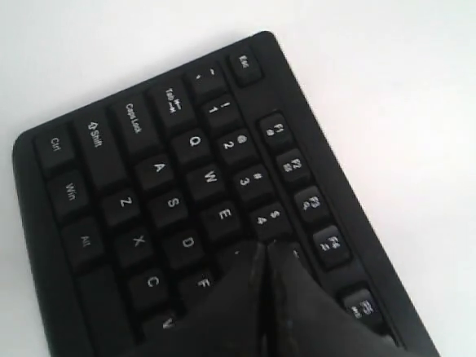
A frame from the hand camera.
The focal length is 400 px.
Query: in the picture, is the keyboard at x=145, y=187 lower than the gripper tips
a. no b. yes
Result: a
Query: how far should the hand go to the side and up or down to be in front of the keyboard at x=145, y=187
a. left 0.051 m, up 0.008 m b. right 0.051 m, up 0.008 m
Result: a
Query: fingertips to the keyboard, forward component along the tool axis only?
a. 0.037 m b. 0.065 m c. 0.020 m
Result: b
